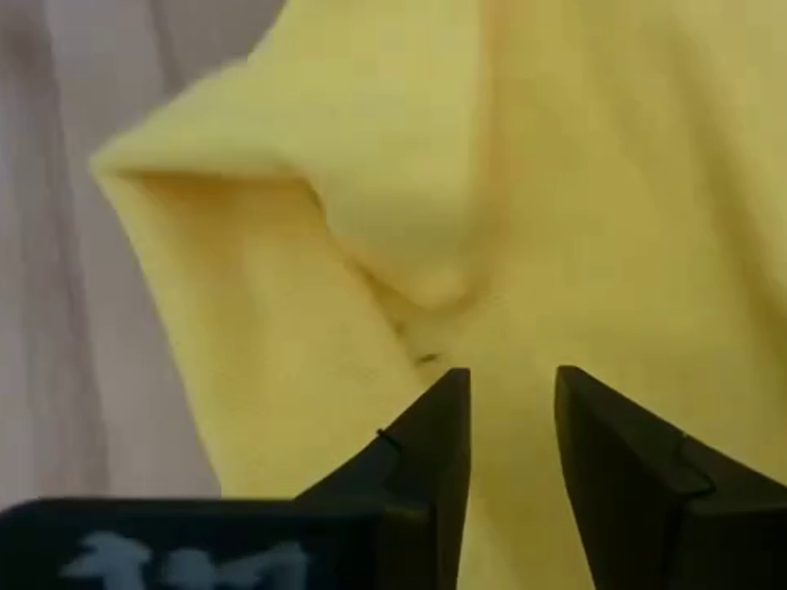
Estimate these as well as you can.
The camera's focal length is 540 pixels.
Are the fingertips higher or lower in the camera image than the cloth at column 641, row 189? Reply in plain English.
The fingertips are lower in the camera image.
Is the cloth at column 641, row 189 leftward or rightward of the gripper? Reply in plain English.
The cloth at column 641, row 189? right.
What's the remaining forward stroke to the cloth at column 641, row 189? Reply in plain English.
I'd say 5.3 centimetres.
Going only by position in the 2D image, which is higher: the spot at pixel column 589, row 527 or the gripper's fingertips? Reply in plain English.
In the 2D image, the gripper's fingertips appear higher than the spot at pixel column 589, row 527.
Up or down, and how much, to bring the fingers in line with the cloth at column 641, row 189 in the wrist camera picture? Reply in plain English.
3.2 centimetres up in the wrist view.
